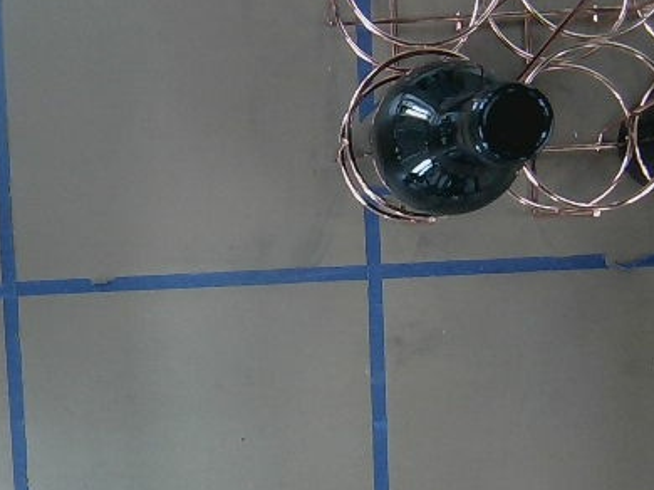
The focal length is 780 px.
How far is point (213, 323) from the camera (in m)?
0.526
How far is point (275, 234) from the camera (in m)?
0.522
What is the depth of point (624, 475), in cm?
52.8
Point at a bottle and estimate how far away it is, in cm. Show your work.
Pixel: (436, 109)
Edges: (426, 212), (483, 70)
Apparent size = √((483 − 426)² + (212 − 70)²) = 153 px
Real size ≈ 6.7 cm
Depth = focal length × real size / apparent size = 780 × 6.7 / 153 = 34.2 cm
